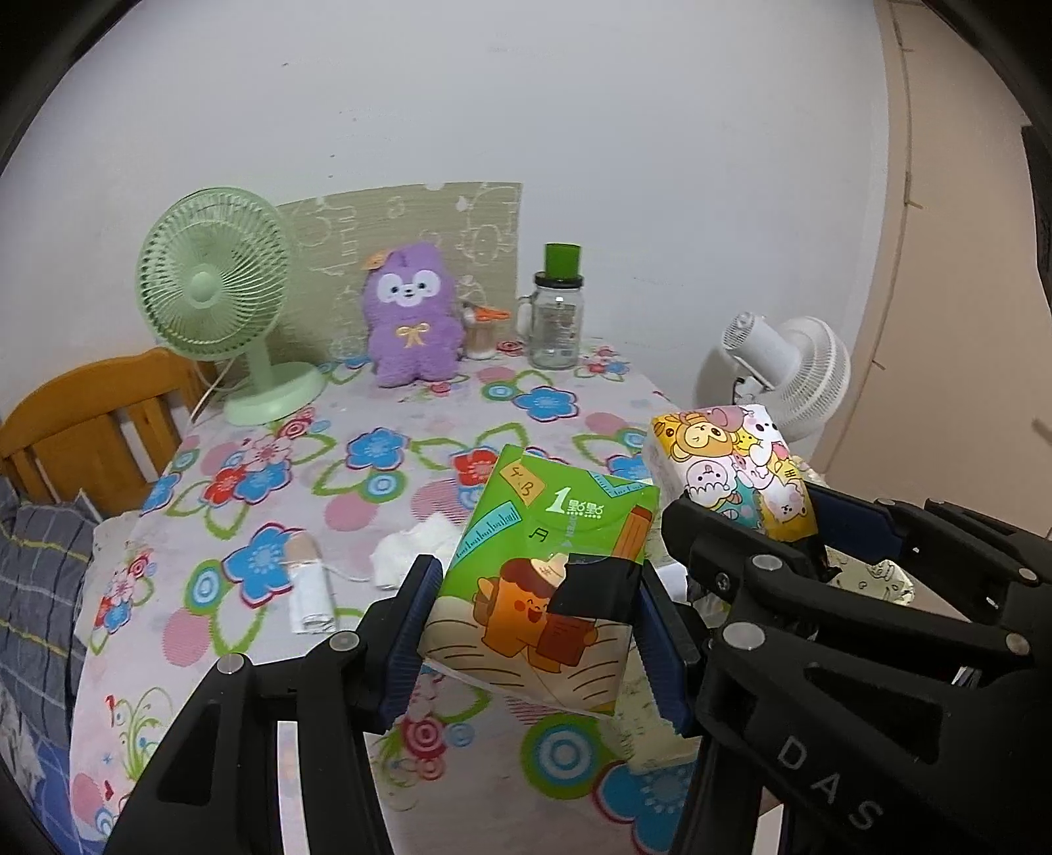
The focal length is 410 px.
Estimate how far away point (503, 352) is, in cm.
65.0
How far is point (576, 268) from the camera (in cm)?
52.6
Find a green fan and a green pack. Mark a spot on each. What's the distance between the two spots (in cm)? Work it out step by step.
Green fan: at (217, 256), depth ≈ 29.4 cm
Green pack: at (542, 521), depth ≈ 11.2 cm
Difference across the image ≈ 41.1 cm
Depth difference = 29.4 - 11.2 = 18.2 cm
Distance = √(difference across the image² + depth difference²) = √(41.1² + 18.2²) = 44.9 cm
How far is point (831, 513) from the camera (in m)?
0.108
